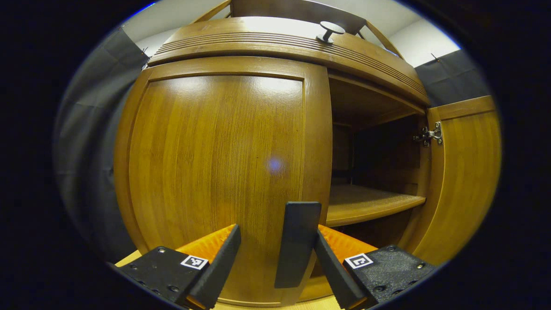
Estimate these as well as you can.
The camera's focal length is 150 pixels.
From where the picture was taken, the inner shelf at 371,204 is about 8.7 in away.
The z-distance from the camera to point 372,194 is 11.9 in.
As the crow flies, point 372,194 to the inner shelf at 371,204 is 4.2 in.
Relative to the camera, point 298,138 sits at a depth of 6.0 in.
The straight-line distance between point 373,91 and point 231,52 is 8.9 in.
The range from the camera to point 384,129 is 13.9 in.
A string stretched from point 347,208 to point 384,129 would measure 12.2 in.
